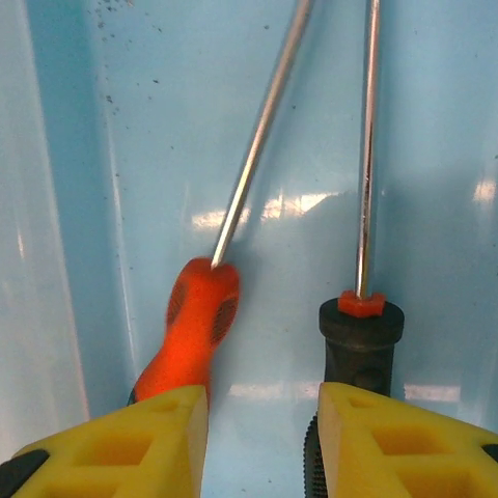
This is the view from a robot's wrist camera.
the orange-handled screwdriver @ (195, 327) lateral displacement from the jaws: Left by 2.1 centimetres
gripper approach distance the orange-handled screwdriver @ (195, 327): 3.9 centimetres
